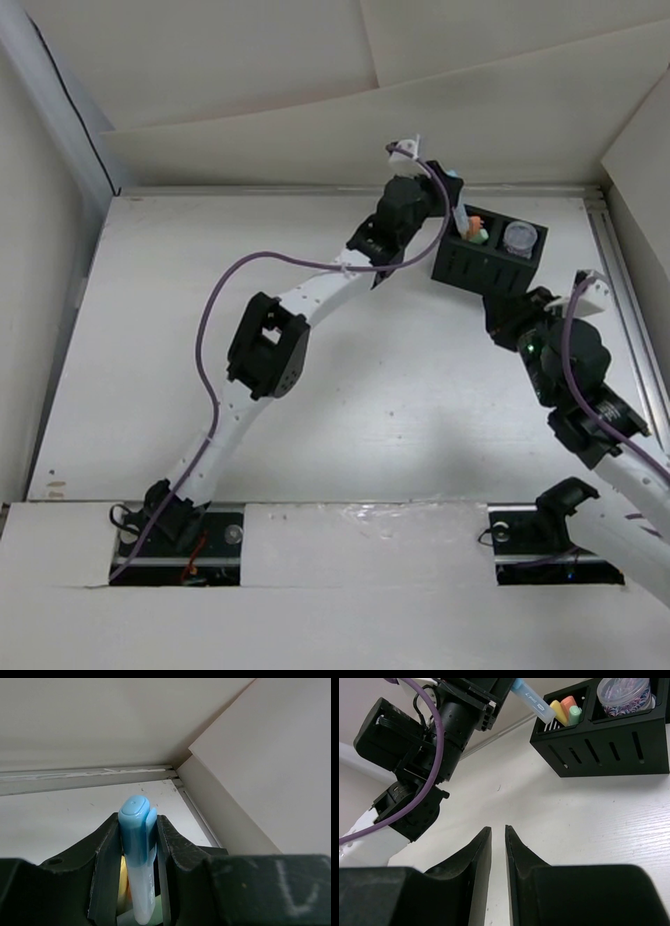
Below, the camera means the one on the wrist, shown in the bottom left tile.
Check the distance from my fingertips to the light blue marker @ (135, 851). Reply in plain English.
Around 25 millimetres to the light blue marker @ (135, 851).
